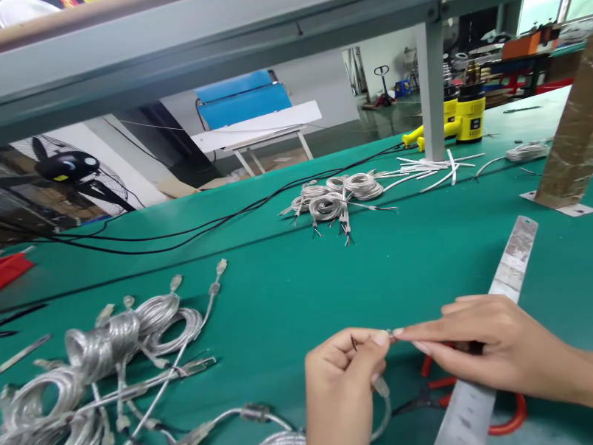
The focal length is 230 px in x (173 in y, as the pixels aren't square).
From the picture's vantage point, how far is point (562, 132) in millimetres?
267

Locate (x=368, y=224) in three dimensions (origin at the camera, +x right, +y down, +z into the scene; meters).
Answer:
(0.154, 0.005, 0.473)

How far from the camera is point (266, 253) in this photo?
0.517m

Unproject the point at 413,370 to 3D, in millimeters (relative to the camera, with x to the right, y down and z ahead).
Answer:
(128, 212, 251)

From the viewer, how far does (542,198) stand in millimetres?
353

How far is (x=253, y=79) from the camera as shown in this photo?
6.606ft

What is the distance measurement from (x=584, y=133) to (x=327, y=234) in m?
0.447

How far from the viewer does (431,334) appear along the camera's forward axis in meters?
0.174

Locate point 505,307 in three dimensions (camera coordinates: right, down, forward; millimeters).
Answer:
(156, 84, 159)

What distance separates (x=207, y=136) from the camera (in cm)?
248.2

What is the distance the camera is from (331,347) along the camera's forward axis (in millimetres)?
201

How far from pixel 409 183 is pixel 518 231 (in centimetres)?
34.0

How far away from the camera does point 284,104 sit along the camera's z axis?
7.190 ft

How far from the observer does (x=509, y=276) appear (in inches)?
8.69
